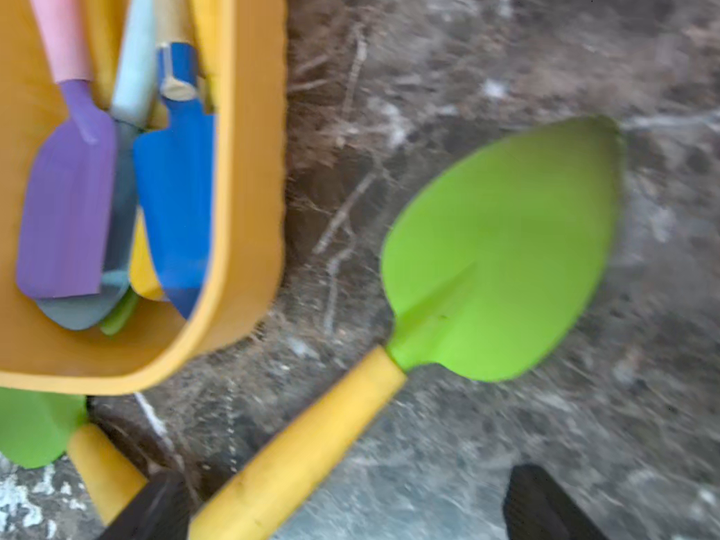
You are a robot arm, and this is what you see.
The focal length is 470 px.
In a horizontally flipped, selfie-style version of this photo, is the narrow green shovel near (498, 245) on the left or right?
Left.
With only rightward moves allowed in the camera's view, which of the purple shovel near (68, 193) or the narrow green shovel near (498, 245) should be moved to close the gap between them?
The purple shovel.
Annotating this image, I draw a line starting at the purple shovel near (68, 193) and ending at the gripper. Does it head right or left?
Right.
